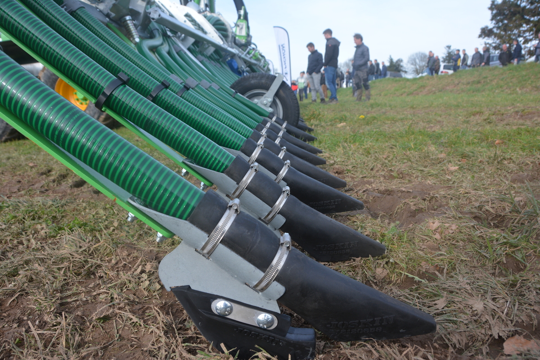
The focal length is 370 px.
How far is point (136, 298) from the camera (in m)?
0.415
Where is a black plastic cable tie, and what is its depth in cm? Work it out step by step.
Location: (110, 89)
Edges: (95, 106), (124, 74)
Span in pixels = sqrt((124 - 95)**2 + (106 - 74)**2) = 43 px
Physical span ~ 5.8 cm
Distance = focal length * physical span / span in pixels = 370 * 5.8 / 43 = 49.9 cm
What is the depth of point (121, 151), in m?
0.359
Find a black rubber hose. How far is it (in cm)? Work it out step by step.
Location: (317, 285)
Edges: (194, 212), (427, 333)
Span in pixels = sqrt((427 - 194)**2 + (333 - 212)**2) = 263 px
Physical span ~ 24.0 cm
Distance = focal length * physical span / span in pixels = 370 * 24.0 / 263 = 33.8 cm
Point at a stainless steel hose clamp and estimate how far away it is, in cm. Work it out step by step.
Location: (220, 229)
Edges: (203, 256), (238, 200)
Span in pixels = sqrt((238 - 203)**2 + (256 - 200)**2) = 66 px
Physical span ~ 6.1 cm
Distance = focal length * physical span / span in pixels = 370 * 6.1 / 66 = 34.2 cm
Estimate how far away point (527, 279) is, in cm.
39.2
